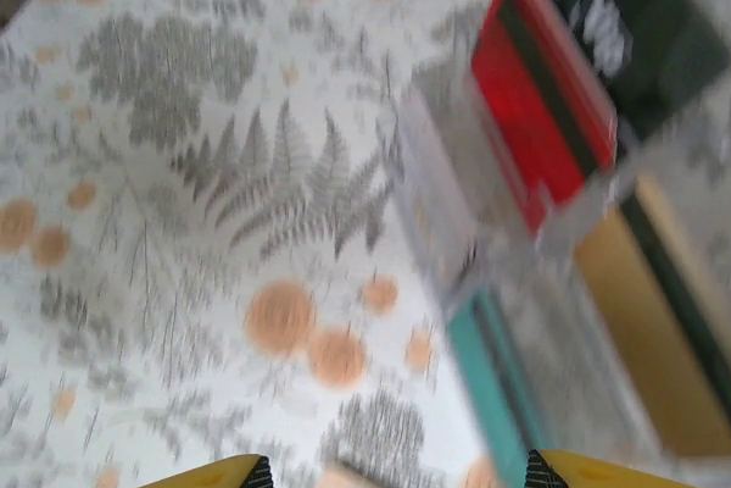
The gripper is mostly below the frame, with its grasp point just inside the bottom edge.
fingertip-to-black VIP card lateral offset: Right 81 mm.
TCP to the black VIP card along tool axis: 93 mm.
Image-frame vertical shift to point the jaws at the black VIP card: Up.
